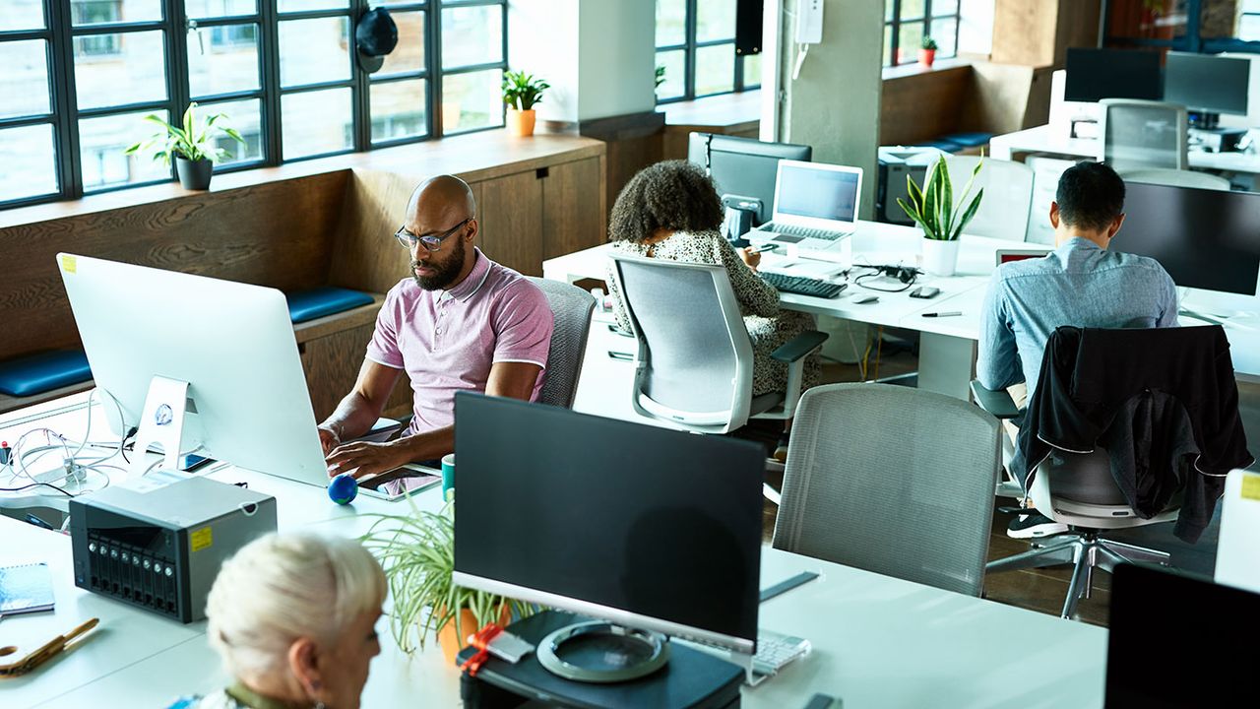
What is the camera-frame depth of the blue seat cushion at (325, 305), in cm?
568.4
